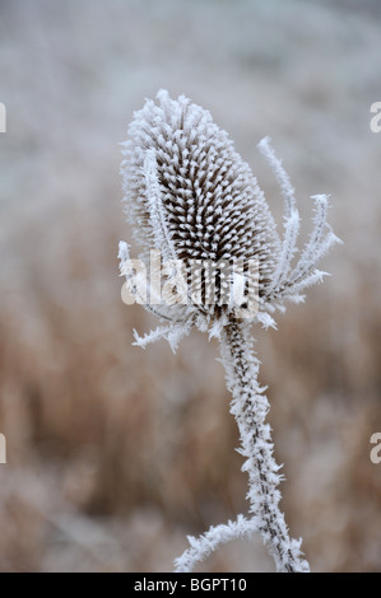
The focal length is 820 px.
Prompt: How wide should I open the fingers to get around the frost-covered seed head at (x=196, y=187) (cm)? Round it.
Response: Around 4 centimeters.

